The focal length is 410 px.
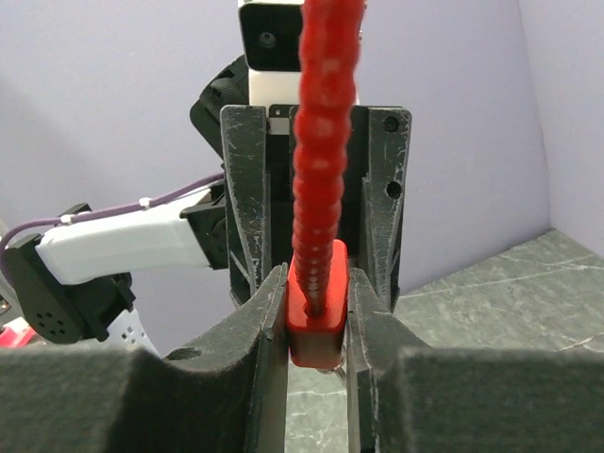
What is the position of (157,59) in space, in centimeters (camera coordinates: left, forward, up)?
(24.0, 70.1, 27.8)

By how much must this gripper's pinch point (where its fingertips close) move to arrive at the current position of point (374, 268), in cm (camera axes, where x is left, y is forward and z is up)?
(-2.4, 2.8, 0.0)

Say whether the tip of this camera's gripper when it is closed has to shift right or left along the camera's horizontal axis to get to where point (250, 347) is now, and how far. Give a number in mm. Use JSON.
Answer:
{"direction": "left", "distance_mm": 17}

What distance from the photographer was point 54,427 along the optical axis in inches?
1.25

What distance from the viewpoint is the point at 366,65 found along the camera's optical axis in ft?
2.304

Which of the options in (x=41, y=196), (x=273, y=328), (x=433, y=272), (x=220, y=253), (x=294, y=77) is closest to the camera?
(x=273, y=328)

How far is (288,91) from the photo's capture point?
22.0 centimetres

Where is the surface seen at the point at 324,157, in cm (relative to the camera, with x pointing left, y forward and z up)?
(-0.4, 6.8, 1.1)

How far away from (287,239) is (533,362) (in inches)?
7.69

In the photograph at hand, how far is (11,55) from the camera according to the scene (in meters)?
0.686

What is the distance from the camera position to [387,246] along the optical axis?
183mm

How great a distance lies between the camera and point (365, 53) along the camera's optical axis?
69.5 cm

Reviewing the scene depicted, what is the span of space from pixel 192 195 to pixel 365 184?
214 mm

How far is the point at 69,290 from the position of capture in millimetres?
436

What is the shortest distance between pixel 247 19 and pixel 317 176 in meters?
0.151

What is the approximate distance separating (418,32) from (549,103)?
276 millimetres

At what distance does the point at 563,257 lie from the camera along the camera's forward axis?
0.747 metres

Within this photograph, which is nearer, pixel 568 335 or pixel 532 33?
pixel 568 335

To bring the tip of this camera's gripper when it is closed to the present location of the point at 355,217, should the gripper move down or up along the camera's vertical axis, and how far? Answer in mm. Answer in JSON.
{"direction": "up", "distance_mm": 23}

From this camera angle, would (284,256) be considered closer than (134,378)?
No

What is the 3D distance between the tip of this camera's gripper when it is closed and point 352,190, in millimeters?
83

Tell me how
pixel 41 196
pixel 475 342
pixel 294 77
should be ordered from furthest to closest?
1. pixel 41 196
2. pixel 475 342
3. pixel 294 77

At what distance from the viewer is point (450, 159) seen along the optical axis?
2.557 feet

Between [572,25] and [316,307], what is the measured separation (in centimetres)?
71.1

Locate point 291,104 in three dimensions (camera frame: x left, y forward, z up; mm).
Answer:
(5, 222, 66)

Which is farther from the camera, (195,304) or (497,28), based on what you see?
(195,304)

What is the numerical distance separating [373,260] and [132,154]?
0.680 metres
